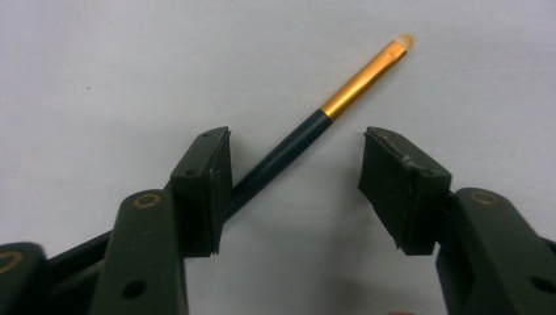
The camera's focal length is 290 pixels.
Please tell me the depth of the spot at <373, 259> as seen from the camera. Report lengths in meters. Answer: It's roughly 0.107m from the lens.
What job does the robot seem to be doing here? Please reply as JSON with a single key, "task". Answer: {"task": "picking up a small brush"}
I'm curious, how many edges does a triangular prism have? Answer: A triangular prism has nine edges.
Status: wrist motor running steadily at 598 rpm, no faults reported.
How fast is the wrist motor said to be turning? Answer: The wrist motor is reported to be turning at 598 rpm.
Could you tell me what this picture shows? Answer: A slim brush with a dark handle and a gold-coloured ferrule lies on a plain pale surface, between the two black fingers of a gripper.
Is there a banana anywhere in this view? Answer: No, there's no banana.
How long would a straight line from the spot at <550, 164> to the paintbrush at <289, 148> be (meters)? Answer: Best guess: 0.095m.
